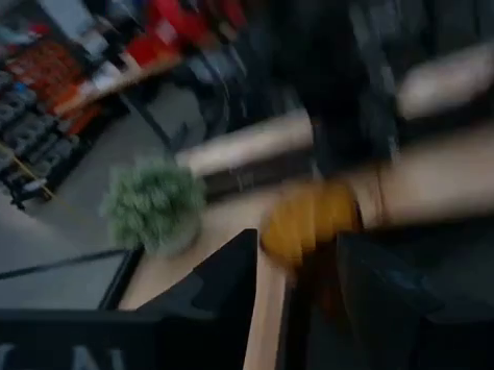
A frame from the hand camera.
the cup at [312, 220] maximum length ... 91 millimetres
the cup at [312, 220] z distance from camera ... 279 millimetres
